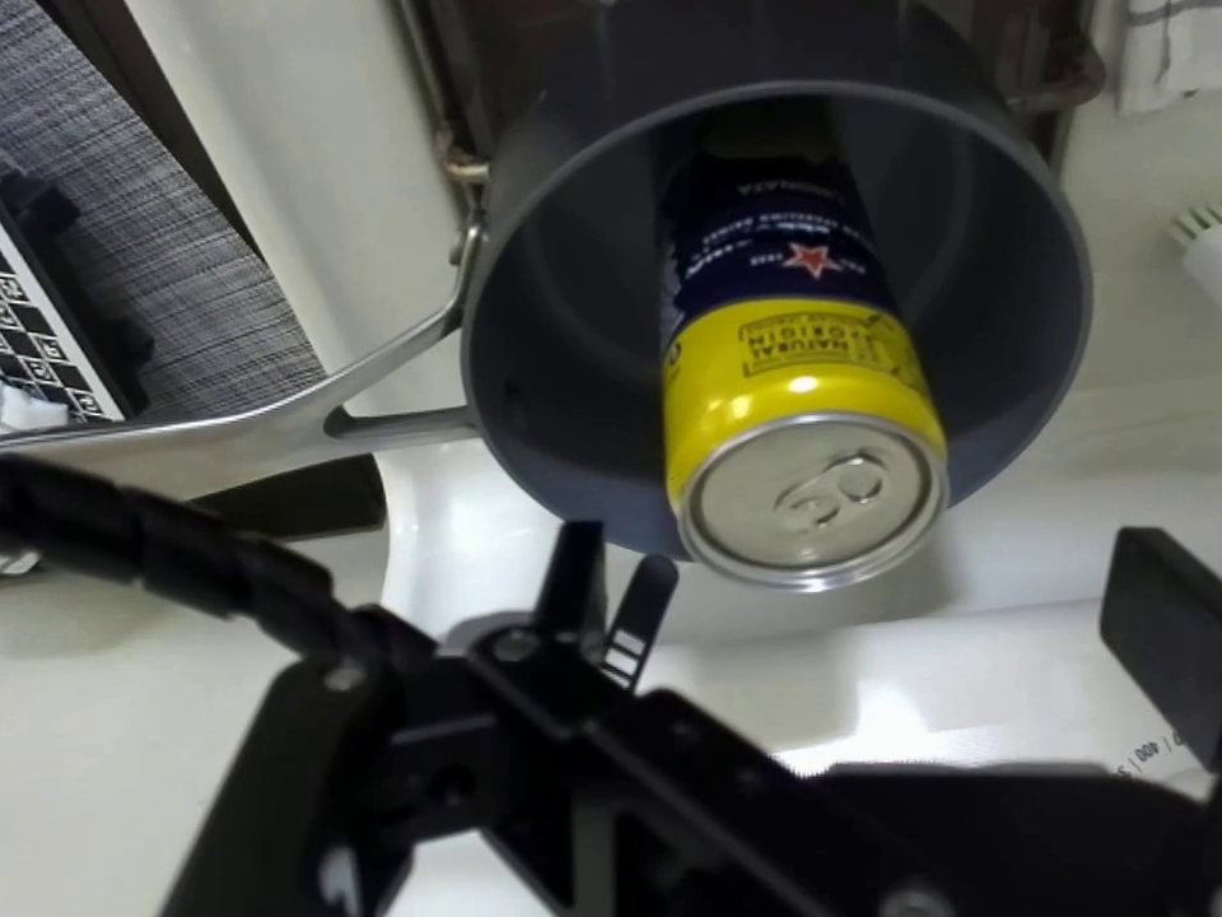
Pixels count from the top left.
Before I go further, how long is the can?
approx. 101 mm

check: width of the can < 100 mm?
yes

